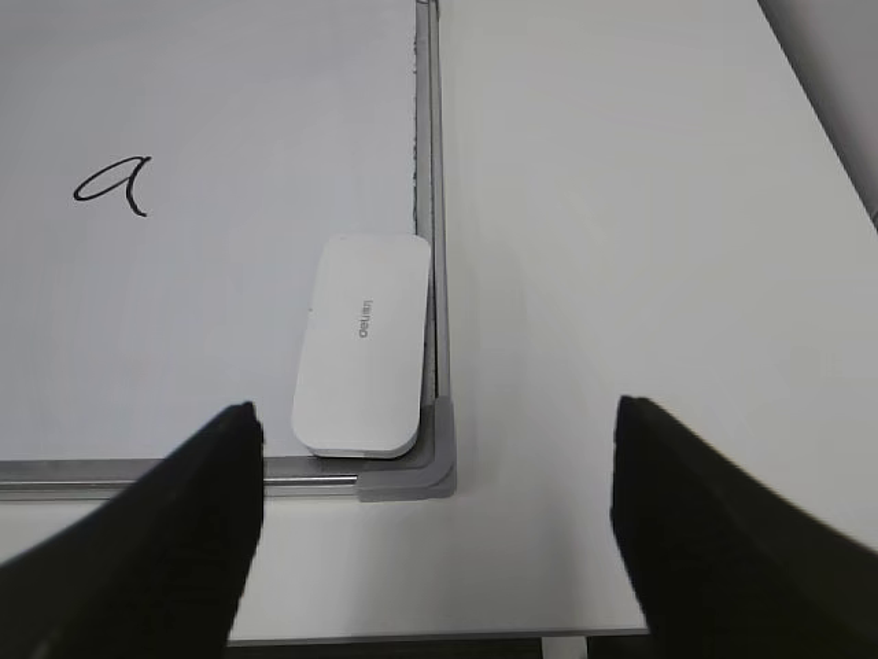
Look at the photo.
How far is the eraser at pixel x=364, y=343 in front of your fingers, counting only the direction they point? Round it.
~8 in

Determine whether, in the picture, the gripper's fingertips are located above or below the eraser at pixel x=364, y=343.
below

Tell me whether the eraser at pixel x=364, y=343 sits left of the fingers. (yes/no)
yes

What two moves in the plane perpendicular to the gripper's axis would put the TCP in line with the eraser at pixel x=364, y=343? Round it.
1 in to the left, 3 in down

